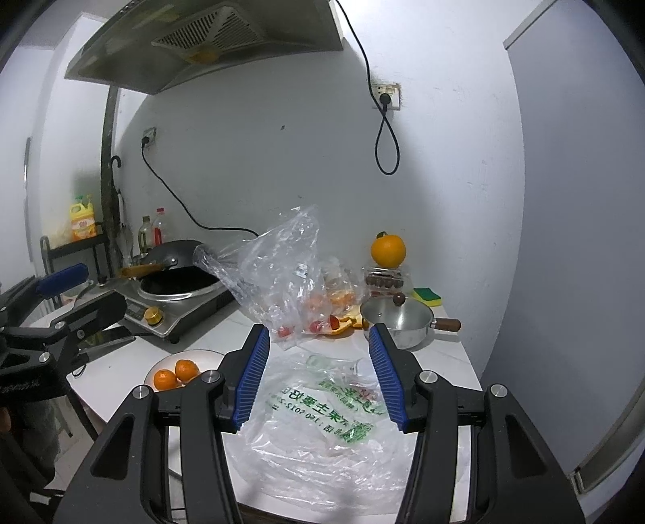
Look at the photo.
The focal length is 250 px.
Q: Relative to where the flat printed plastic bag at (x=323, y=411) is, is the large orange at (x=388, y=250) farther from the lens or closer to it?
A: farther
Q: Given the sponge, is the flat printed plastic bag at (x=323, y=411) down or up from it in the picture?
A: down
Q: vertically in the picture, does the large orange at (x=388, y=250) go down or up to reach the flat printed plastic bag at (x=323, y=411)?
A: down
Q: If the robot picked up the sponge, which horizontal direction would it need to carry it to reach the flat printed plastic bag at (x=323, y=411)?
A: left
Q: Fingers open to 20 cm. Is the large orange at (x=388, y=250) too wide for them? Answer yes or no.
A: no
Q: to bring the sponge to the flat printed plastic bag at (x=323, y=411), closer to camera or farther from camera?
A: closer
